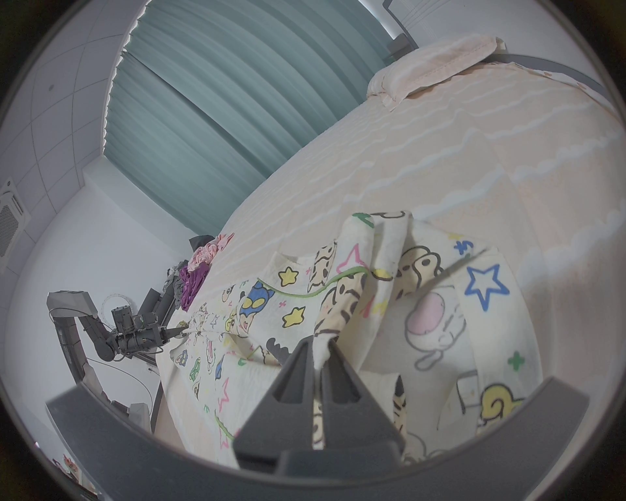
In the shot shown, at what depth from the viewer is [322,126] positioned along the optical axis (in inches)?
46.17

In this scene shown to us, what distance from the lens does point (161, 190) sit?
1804mm

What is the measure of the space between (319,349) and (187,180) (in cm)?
237.4

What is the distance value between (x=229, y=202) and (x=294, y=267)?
6.752ft

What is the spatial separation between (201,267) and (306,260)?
70.9 cm

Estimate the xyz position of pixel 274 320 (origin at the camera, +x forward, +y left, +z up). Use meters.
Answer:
(0.134, 0.033, -0.058)

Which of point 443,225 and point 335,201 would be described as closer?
point 443,225

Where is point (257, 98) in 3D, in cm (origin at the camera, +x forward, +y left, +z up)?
(102.8, 44.2, 122.3)

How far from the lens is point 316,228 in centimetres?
23.6

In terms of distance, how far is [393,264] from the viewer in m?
0.09

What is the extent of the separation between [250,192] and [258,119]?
30.02 inches

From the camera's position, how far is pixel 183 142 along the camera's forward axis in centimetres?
130.3

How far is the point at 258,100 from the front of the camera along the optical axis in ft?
3.43

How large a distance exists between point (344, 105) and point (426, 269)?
57.95 inches

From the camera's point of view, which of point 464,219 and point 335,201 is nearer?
point 464,219

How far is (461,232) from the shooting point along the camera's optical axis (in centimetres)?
9.2

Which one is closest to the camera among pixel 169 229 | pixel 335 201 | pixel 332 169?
pixel 335 201

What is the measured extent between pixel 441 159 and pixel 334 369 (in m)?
0.21

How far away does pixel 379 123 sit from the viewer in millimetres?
331

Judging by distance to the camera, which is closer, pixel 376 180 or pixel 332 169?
pixel 376 180

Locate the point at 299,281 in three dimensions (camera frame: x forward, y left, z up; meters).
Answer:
(0.157, 0.012, -0.029)

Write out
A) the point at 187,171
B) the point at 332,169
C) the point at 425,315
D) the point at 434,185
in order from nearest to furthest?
the point at 425,315 → the point at 434,185 → the point at 332,169 → the point at 187,171

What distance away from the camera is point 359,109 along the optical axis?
2.212 feet
